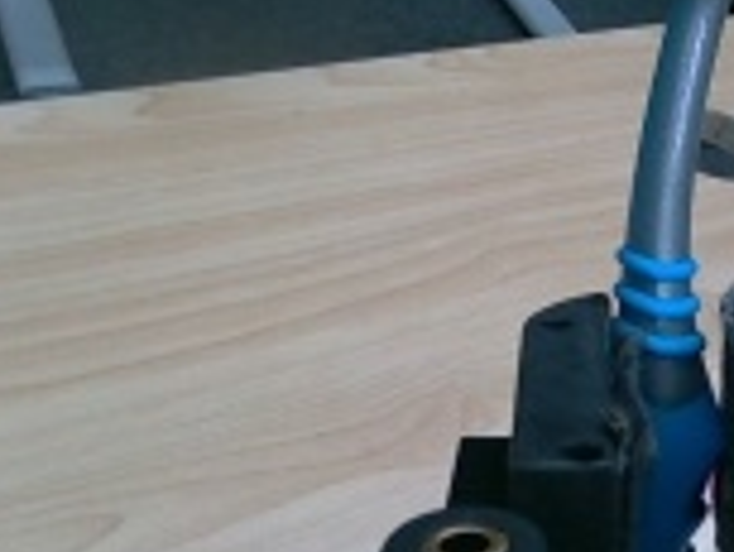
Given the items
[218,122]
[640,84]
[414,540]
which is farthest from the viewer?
[640,84]

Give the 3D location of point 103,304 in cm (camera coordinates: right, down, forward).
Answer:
(-7.7, 0.9, 33.3)

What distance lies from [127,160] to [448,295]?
12.0cm

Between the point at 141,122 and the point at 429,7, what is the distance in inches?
56.72

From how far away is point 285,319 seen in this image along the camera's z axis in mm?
337

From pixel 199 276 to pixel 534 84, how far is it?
179 mm

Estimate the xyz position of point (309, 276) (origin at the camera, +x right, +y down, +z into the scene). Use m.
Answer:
(-0.017, 0.000, 0.352)

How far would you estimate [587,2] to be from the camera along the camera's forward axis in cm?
185.8

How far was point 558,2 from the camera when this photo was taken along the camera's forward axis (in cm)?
183.7

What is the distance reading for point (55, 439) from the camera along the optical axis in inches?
11.75

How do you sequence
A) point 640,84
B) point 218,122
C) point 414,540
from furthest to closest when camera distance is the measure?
point 640,84, point 218,122, point 414,540

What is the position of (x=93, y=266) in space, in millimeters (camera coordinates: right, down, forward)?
(-82, -2, 343)

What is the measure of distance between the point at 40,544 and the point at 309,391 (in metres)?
0.083

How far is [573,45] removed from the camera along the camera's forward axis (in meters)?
0.472

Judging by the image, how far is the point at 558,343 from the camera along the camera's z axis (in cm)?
9.5

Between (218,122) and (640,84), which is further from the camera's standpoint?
(640,84)

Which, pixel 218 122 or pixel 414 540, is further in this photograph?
pixel 218 122

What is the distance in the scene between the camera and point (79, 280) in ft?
1.110

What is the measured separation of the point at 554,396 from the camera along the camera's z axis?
8.6 centimetres

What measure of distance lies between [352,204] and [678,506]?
28.9 centimetres

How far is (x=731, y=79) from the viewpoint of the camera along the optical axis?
47.0 centimetres

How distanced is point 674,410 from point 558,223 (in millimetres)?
295
